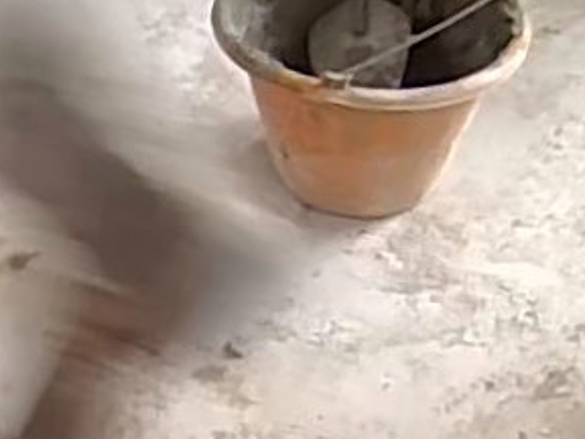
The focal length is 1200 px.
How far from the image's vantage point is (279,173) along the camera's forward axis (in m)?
1.070

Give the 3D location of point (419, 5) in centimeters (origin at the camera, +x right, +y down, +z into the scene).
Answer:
(10.8, -18.3, 106.2)

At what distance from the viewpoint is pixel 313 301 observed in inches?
39.30

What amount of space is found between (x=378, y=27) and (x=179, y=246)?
0.903 m

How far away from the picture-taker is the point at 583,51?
1.215m

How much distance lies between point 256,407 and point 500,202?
0.998 ft

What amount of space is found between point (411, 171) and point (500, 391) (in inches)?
8.16

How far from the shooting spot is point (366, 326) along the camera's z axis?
981 millimetres

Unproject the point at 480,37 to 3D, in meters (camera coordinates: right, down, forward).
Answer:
(0.161, -0.155, 1.062)

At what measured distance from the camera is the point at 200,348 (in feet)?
3.180

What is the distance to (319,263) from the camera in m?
1.029

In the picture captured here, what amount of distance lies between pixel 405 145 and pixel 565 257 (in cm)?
16.8

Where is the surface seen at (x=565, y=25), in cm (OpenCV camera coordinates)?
(27.2, -19.3, 124.5)

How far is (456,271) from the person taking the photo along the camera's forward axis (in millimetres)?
1021

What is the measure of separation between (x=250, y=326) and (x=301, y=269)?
0.073 metres

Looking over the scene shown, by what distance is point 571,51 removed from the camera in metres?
1.214

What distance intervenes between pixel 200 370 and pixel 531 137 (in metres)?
0.395

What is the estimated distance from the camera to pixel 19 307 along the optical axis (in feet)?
3.313
